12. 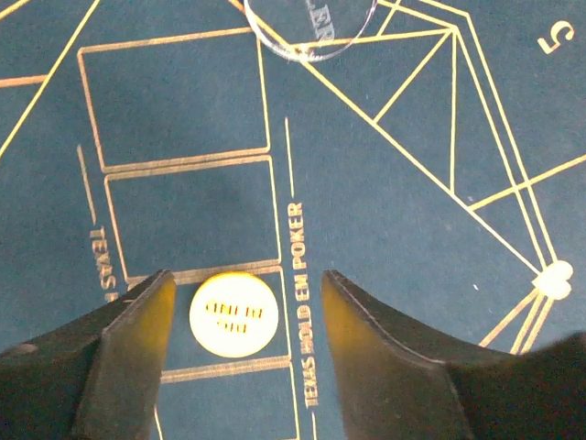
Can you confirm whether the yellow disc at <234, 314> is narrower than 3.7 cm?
no
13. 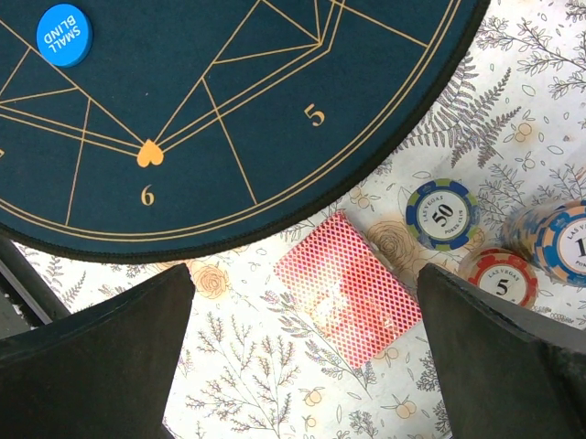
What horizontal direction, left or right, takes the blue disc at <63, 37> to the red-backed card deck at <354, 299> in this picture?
right
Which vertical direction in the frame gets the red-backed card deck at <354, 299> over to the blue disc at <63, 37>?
up
